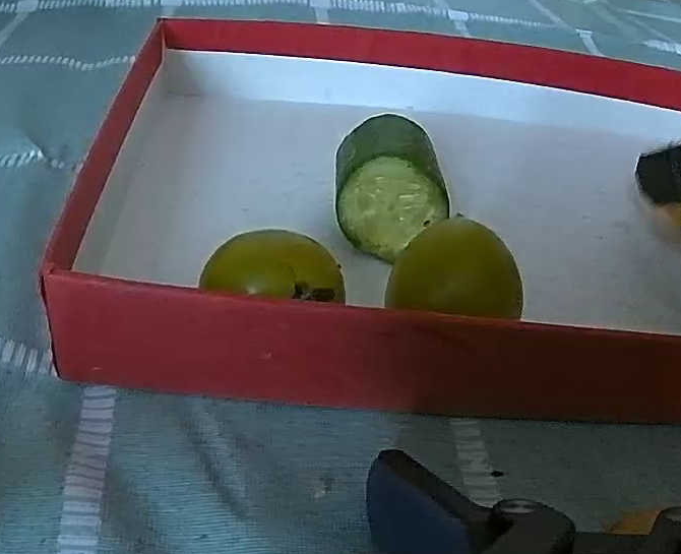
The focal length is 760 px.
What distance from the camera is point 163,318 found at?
162mm

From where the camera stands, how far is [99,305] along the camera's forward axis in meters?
0.160

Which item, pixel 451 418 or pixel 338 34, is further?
pixel 338 34

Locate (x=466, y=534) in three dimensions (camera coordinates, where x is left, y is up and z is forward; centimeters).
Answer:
(-2.0, -3.7, 10.6)

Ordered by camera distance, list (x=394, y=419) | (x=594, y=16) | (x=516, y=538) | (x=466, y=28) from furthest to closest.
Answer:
(x=594, y=16)
(x=466, y=28)
(x=394, y=419)
(x=516, y=538)

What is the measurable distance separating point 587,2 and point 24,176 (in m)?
0.492

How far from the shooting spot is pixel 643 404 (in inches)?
7.32

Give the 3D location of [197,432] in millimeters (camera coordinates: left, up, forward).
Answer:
(32, -36, 172)

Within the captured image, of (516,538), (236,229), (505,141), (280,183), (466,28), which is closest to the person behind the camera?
(516,538)

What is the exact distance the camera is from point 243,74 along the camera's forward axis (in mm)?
317

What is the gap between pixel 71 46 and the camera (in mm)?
363

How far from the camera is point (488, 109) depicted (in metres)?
0.334

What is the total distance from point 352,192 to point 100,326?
8.9 cm

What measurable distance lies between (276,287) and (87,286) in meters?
0.042

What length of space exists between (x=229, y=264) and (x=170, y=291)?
19 millimetres

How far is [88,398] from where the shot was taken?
0.571 feet

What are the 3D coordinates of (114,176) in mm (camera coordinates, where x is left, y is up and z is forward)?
(70, 32, 228)

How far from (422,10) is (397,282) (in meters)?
0.329

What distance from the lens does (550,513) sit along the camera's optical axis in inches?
3.97

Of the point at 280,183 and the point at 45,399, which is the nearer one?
the point at 45,399

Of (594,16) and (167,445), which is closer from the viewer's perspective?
(167,445)

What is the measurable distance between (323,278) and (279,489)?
0.160 ft

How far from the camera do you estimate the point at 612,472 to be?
0.179 m
